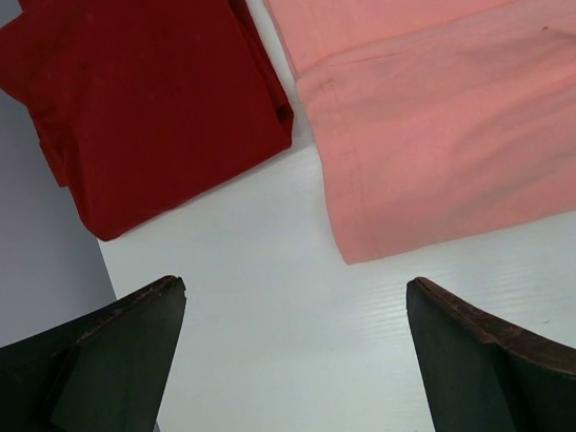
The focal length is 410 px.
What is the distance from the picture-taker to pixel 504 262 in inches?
9.94

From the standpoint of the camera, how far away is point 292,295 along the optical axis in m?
0.323

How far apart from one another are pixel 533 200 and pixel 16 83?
15.39 inches

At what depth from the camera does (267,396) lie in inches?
13.80

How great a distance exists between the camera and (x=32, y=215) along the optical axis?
37.3 centimetres

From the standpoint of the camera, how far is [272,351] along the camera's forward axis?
0.340m

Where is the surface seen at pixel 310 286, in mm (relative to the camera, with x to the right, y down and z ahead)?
(17, 54, 315)

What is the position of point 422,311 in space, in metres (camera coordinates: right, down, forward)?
(0.041, 0.029, 0.123)

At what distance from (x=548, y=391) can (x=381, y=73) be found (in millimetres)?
228

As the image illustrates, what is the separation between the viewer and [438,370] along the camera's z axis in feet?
0.353

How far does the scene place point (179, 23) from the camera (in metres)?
0.290

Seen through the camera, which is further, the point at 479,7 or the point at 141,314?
the point at 479,7

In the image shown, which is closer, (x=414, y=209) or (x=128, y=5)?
(x=414, y=209)

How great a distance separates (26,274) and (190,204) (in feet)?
0.506

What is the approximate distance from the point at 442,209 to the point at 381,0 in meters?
0.136

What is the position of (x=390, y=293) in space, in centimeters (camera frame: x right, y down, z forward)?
(7.3, 5.5, 28.8)

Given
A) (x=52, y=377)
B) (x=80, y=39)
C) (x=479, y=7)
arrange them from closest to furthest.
(x=52, y=377) < (x=479, y=7) < (x=80, y=39)

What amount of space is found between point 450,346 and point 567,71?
0.195 m

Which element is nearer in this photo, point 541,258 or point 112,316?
point 112,316

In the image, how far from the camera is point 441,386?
0.105m

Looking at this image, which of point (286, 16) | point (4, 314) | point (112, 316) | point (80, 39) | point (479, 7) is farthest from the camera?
point (4, 314)

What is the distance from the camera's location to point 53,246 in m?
0.383

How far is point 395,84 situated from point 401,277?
0.419 ft
